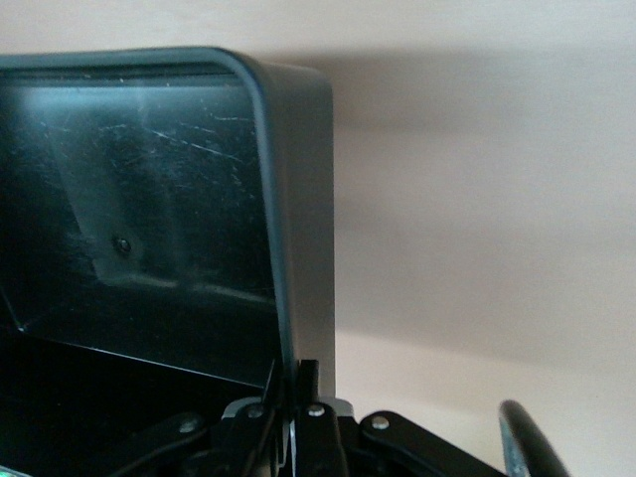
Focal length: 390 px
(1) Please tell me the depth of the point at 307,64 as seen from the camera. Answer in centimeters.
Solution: about 29.4 centimeters
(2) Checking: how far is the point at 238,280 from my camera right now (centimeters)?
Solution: about 24.3 centimeters
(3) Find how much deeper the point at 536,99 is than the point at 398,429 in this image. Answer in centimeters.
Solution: about 15.3 centimeters
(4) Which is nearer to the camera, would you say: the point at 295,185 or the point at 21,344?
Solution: the point at 295,185
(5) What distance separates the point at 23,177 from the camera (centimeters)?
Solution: about 25.1 centimeters
